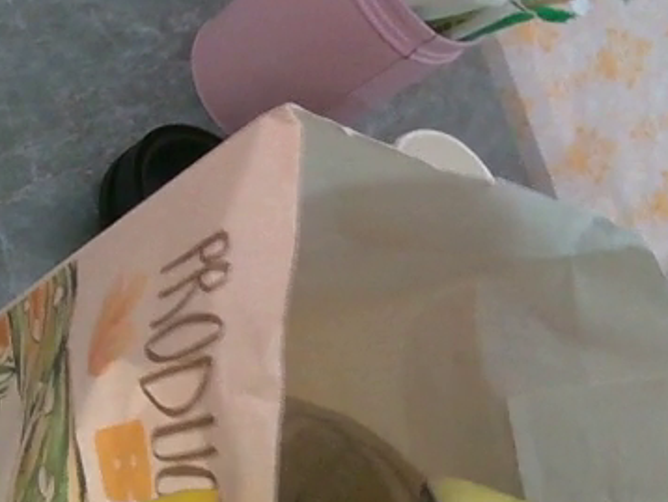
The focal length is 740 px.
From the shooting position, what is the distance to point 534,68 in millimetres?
751

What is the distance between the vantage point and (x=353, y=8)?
365 mm

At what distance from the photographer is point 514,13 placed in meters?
0.346

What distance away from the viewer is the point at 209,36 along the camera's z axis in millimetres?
450

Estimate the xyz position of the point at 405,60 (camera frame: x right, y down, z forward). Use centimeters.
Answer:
(3.7, -9.8, 38.1)

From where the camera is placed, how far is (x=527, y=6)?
0.339 metres

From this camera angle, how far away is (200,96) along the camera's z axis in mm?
455

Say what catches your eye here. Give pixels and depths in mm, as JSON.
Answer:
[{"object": "pink cup", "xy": [306, 30], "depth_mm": 389}]

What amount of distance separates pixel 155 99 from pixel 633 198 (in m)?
0.482

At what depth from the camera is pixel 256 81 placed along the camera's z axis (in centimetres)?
42.5

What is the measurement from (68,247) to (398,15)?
7.92 inches

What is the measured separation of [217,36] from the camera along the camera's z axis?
0.444m

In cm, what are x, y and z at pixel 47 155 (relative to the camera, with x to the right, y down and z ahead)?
(-14.8, -4.9, 37.5)
